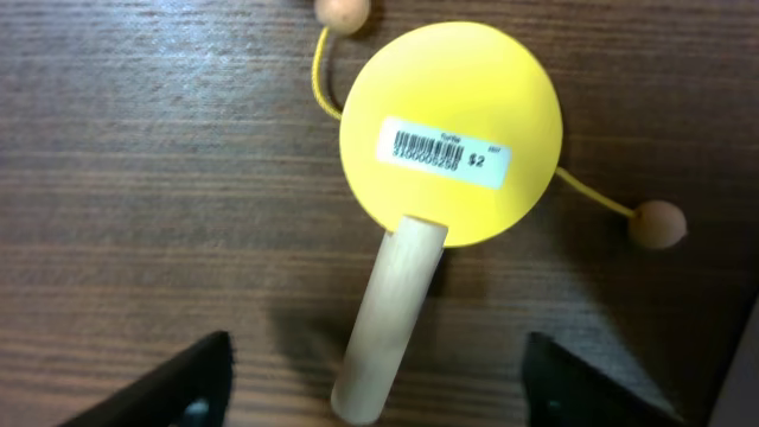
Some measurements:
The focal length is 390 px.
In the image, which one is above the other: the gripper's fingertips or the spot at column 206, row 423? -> The gripper's fingertips.
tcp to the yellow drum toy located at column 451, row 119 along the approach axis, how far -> 0.6 inches.
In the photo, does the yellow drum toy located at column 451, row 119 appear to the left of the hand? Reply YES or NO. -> NO.
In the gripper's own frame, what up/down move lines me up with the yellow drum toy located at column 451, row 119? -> Up: 2.1 inches.
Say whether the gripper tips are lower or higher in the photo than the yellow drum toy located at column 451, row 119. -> Lower.
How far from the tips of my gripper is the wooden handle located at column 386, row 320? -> 0.3 inches.
